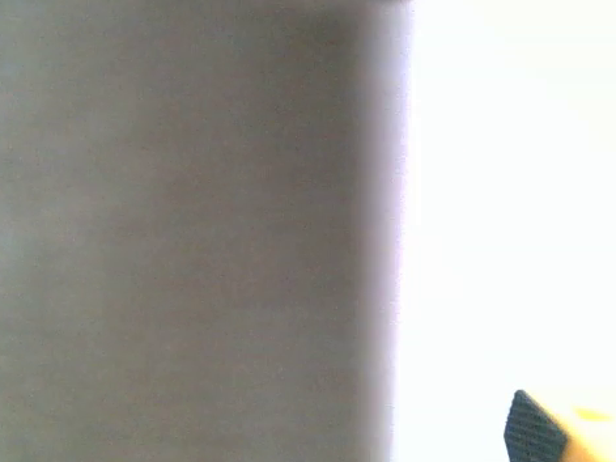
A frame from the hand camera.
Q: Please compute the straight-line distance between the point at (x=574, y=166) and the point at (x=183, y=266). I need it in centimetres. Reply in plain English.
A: Straight-line distance, the point at (x=574, y=166) to the point at (x=183, y=266): 21.5 centimetres.
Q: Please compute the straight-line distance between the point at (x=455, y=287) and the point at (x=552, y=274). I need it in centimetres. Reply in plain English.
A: Straight-line distance, the point at (x=455, y=287) to the point at (x=552, y=274): 9.6 centimetres.
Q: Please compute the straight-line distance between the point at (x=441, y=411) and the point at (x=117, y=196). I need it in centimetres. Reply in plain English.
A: Straight-line distance, the point at (x=441, y=411) to the point at (x=117, y=196): 19.1 centimetres.
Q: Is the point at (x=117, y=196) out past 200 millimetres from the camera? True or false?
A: false
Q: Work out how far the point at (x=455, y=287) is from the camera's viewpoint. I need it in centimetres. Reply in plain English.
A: Along the camera's viewing axis, the point at (x=455, y=287) is 21.5 centimetres out.
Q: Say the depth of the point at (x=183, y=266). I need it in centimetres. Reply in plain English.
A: The camera sees the point at (x=183, y=266) at a depth of 12.5 centimetres.
